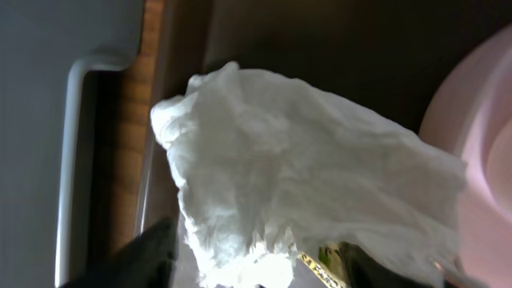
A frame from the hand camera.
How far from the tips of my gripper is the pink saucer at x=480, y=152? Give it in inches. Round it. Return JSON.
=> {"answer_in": 4}
